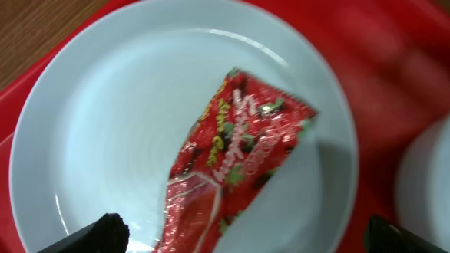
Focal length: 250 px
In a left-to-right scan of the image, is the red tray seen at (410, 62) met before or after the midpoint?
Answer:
after
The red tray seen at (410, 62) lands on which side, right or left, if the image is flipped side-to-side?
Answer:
left
